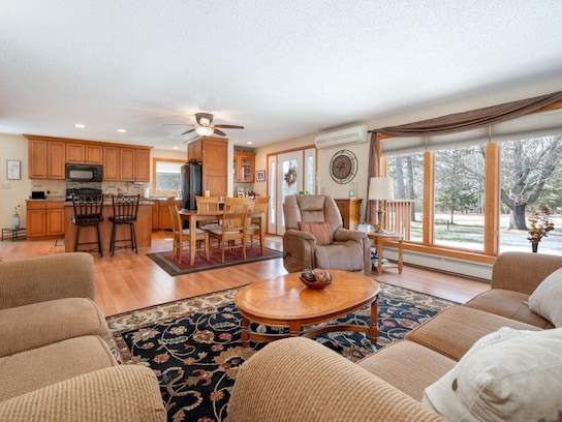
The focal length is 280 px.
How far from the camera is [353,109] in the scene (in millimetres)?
4164

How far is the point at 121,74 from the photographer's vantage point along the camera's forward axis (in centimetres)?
293

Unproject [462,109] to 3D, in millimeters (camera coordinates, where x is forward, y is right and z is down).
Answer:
(3722, 2330, -1314)

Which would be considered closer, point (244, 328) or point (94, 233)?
point (244, 328)

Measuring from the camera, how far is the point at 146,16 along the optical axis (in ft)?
6.57

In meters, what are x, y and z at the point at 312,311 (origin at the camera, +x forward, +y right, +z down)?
(1.58, 0.17, 0.56)

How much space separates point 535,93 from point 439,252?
6.85 feet

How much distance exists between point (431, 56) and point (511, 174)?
1917 millimetres

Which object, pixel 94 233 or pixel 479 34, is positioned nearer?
pixel 479 34

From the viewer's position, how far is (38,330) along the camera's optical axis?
3.72 feet

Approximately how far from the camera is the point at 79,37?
2247 mm

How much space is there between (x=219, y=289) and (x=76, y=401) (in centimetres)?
251

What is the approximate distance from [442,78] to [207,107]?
2.92 metres

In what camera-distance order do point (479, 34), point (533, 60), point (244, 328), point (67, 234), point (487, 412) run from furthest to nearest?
1. point (67, 234)
2. point (533, 60)
3. point (479, 34)
4. point (244, 328)
5. point (487, 412)

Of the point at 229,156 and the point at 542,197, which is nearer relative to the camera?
the point at 542,197

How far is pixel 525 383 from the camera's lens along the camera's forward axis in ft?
1.45

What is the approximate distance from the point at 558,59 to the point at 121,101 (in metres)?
4.84

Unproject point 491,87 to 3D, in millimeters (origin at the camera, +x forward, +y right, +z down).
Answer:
(3332, 2411, -1422)

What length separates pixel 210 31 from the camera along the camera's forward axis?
2.19 meters

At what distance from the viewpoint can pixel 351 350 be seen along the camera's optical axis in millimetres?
1844

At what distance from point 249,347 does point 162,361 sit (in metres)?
0.54

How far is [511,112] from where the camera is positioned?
3232 mm

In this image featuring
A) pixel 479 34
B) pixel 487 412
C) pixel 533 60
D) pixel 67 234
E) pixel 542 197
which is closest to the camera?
pixel 487 412
